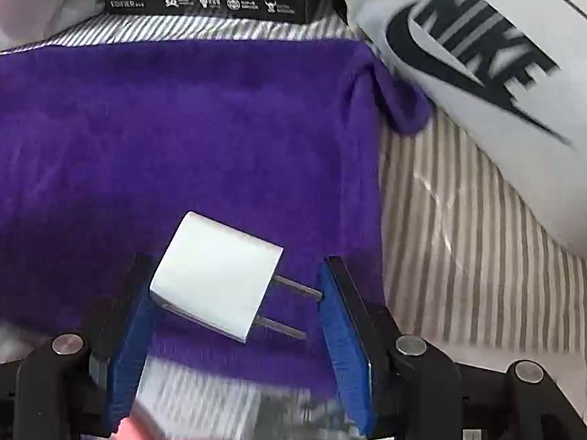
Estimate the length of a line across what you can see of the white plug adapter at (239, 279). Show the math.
Actual size ≈ 2.6 cm
Edges: (218, 333), (257, 238)
Size in pixels = √((257 - 218)² + (333 - 238)²) = 103 px
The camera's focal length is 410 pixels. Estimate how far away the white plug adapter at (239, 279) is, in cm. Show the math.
Depth = focal length × actual size / size in pixels = 410 × 2.6 / 103 = 10.3 cm
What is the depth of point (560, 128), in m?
0.16
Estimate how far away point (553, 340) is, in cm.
15.9
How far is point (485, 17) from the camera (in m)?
0.18
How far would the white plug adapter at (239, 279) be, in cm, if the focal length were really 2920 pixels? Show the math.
Depth = focal length × actual size / size in pixels = 2920 × 2.6 / 103 = 73.7 cm
